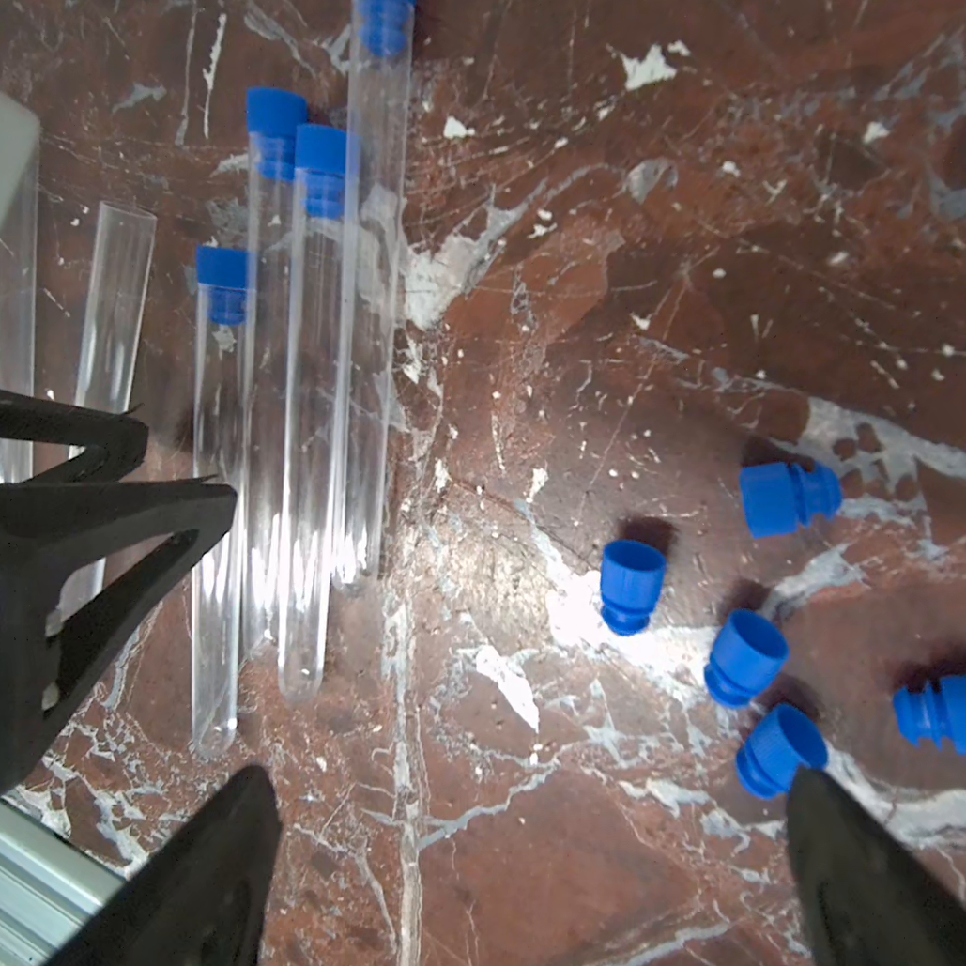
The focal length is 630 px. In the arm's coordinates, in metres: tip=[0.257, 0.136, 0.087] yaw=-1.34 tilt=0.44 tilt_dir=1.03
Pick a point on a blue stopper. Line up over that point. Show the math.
Blue stopper: pixel (632, 575)
Where the gripper would land: (616, 603)
Offset right in the image ≈ 0.004 m
Offset up in the image ≈ 0.007 m
Image right, in the arm's axes = (cos(yaw), sin(yaw)) = (cos(-1.34), sin(-1.34)) = (0.229, -0.973)
Image up, in the arm's axes = (-sin(yaw), cos(yaw)) = (0.973, 0.229)
Move = offset right × image right + offset up × image up = 0.004 × (0.229, -0.973) + 0.007 × (0.973, 0.229) = (0.008, -0.002) m
New position = tip + move = (0.257, 0.136) + (0.008, -0.002) = (0.265, 0.134) m
Distance to move = √(0.008² + (-0.002)²) = 0.008 m
Lined up before moving (within 0.02 m)? 0.008 < 0.02, so yes
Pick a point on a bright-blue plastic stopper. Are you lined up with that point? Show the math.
Bright-blue plastic stopper: pixel (951, 713)
Where the gripper would land: (616, 603)
Offset right in the image ≈ 0.074 m
Offset up in the image ≈ -0.013 m
Image right, in the arm's axes = (cos(yaw), sin(yaw)) = (cos(-1.34), sin(-1.34)) = (0.229, -0.973)
Image up, in the arm's axes = (-sin(yaw), cos(yaw)) = (0.973, 0.229)
Move = offset right × image right + offset up × image up = 0.074 × (0.229, -0.973) + (-0.013) × (0.973, 0.229) = (0.004, -0.075) m
New position = tip + move = (0.257, 0.136) + (0.004, -0.075) = (0.261, 0.061) m
Distance to move = √(0.004² + (-0.075)²) = 0.075 m
Lined up (within 0.02 m)? 0.075 ≥ 0.02, so no
